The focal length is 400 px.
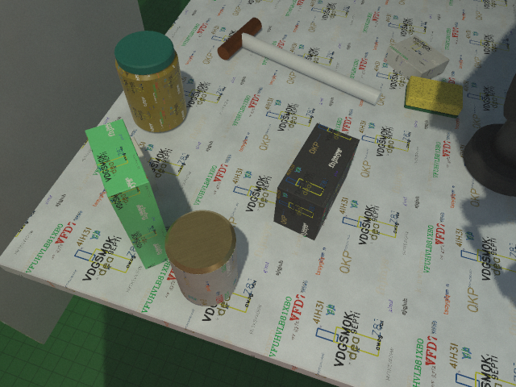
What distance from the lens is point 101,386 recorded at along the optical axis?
1.212m

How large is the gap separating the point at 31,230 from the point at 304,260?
36.5 centimetres

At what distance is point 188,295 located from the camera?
464mm

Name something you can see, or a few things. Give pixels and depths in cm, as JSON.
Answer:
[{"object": "can", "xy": [203, 256], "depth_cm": 40.2}, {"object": "box", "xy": [129, 190], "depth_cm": 37.4}]

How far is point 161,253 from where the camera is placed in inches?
19.48

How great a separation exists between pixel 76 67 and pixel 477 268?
103.7 centimetres

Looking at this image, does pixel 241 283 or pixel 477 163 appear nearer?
pixel 241 283

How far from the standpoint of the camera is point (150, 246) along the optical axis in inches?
18.47

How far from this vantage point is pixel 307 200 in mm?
472

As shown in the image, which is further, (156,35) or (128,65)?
(156,35)

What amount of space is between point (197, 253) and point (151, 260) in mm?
119

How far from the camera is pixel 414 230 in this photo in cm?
55.1

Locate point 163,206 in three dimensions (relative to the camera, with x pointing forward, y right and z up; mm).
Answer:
(561, -133, -19)

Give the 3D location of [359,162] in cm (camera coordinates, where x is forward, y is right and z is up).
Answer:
(61.4, 15.7, 4.8)

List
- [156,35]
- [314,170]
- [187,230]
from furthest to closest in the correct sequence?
[156,35] → [314,170] → [187,230]

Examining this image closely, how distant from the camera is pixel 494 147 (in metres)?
0.579

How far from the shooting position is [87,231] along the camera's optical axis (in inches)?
21.11

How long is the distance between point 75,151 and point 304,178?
89.6 cm
